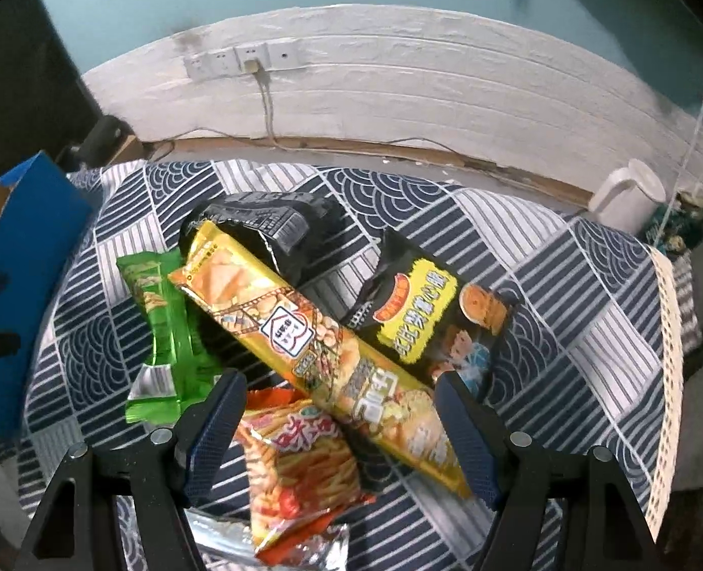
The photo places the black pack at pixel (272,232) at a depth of 0.170 m.
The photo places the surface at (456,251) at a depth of 0.220 m.
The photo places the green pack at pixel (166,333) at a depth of 0.149 m.
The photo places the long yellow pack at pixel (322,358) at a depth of 0.150 m.
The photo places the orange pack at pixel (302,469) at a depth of 0.128 m.
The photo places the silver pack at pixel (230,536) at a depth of 0.130 m.
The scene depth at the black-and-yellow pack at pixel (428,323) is 0.176 m.
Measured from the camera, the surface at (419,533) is 0.147 m away.
